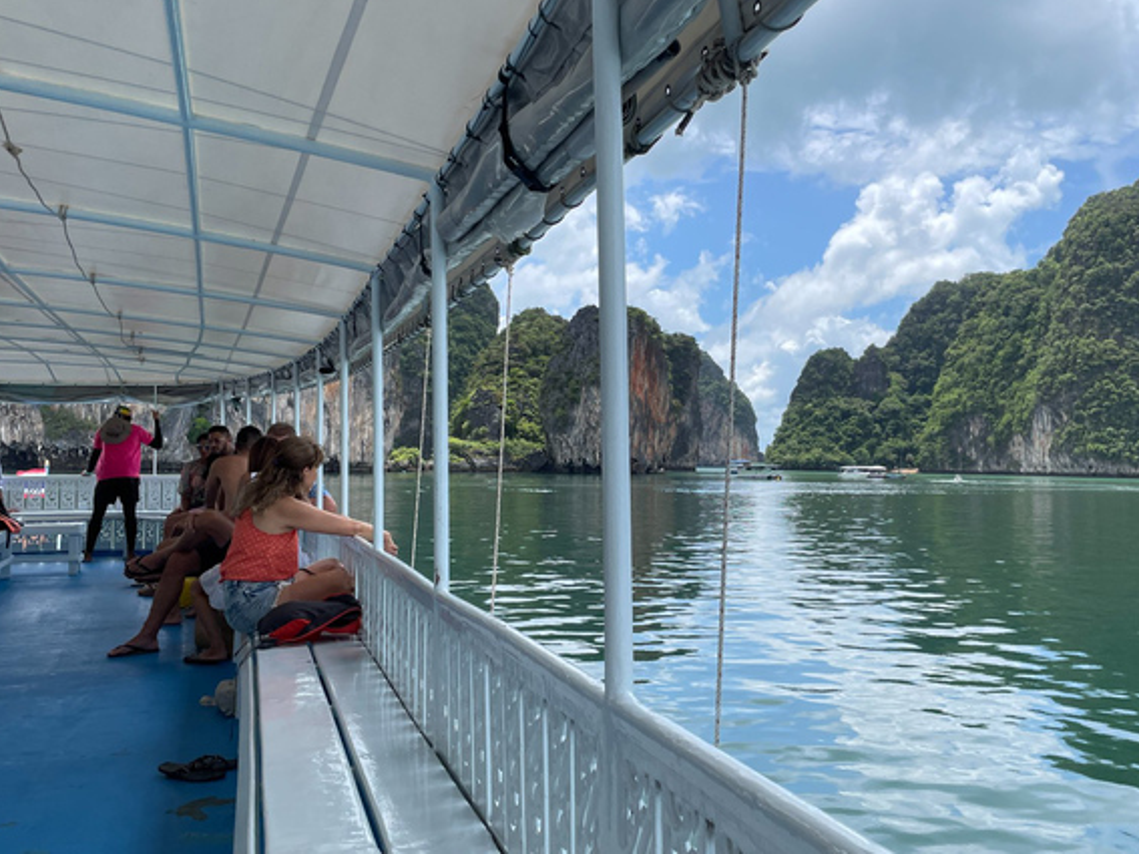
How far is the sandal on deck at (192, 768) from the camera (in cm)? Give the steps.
Edges: (159, 773), (235, 759)
Real span ≈ 24.7 cm
Span in the image = sqrt((235 - 159)^2 + (773 - 759)^2) = 77 px
Focal length ≈ 1050 px
Depth = focal length * real span / span in the image = 1050 * 24.7 / 77 = 336.8 cm
